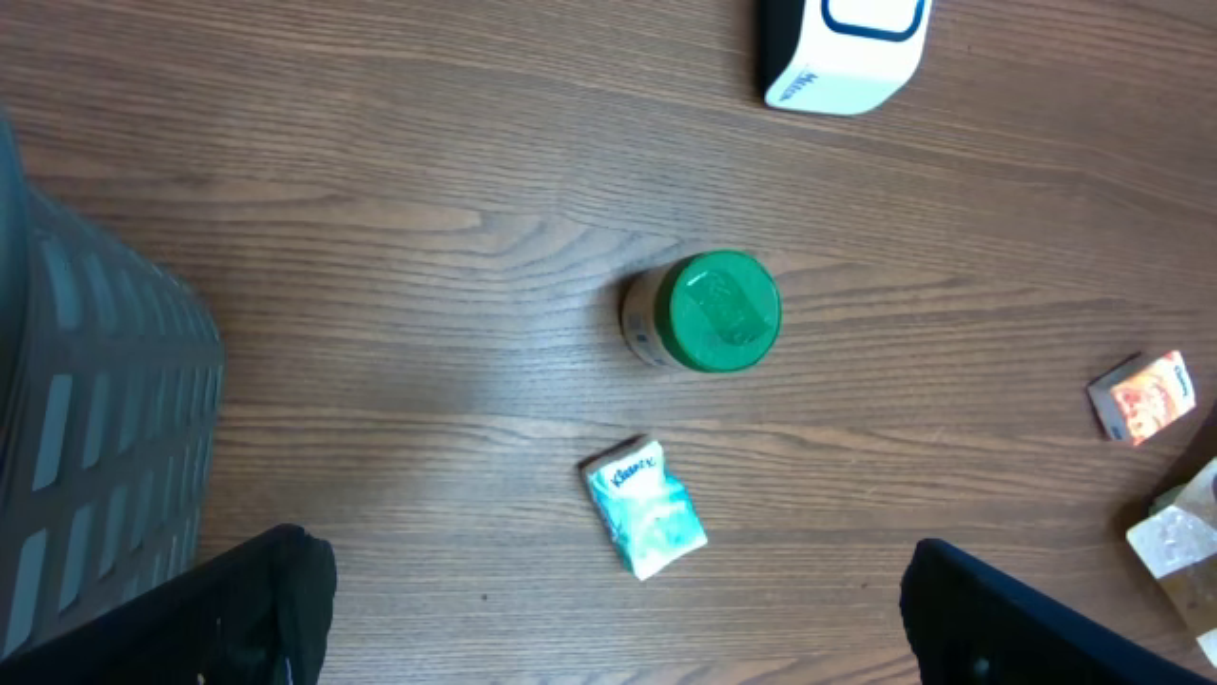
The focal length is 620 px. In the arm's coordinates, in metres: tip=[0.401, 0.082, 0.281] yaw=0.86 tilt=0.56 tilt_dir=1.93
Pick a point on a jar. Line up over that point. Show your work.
Jar: at (704, 303)
Where the gripper would land: (470, 411)
Offset right in the picture: about 0.112 m
Offset up in the picture: about 0.060 m
Picture right, in the arm's axes = (cos(yaw), sin(yaw)) = (cos(0.86), sin(0.86)) = (0.652, 0.758)
Picture up, in the arm's axes = (-sin(yaw), cos(yaw)) = (-0.758, 0.652)
Move = offset right * picture right + offset up * picture up = 0.112 * (0.652, 0.758) + 0.060 * (-0.758, 0.652) = (0.028, 0.124) m
Goal = tip + move = (0.401, 0.082) + (0.028, 0.124) = (0.429, 0.206) m
Length of the move = sqrt(0.028^2 + 0.124^2) = 0.127 m
Lined up to begin with (within 0.02 m)? 0.127 >= 0.02, so no
